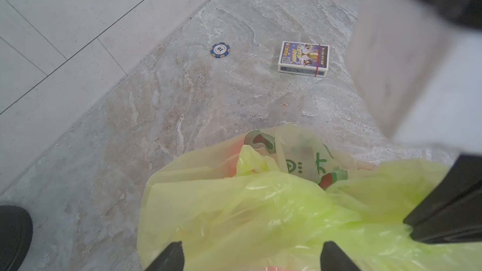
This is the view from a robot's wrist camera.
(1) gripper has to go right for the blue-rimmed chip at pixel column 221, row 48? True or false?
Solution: False.
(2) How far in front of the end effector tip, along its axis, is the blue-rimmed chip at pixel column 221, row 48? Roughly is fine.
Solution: 0.38 m.
